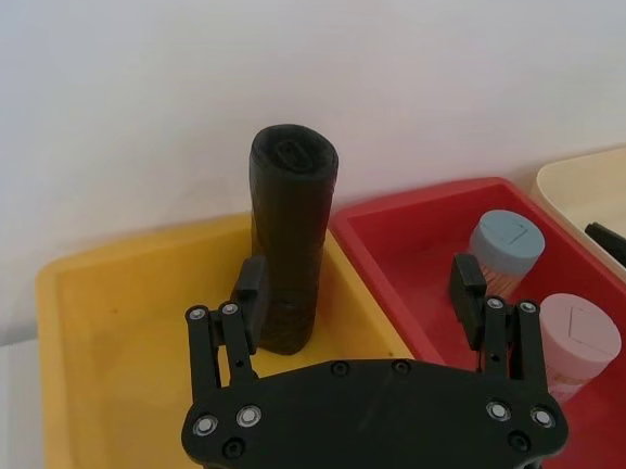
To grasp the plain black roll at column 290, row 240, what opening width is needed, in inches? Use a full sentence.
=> Side to side, the width of the plain black roll at column 290, row 240 is about 1.6 in.
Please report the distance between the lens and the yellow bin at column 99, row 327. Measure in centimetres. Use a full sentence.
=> Along the camera's viewing axis, the yellow bin at column 99, row 327 is 29.1 cm out.
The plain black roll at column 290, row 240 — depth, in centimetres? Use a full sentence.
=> The camera is separated from the plain black roll at column 290, row 240 by 22.9 cm.
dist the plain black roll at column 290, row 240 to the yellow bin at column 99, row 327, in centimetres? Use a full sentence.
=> A string stretched from the plain black roll at column 290, row 240 to the yellow bin at column 99, row 327 would measure 16.5 cm.
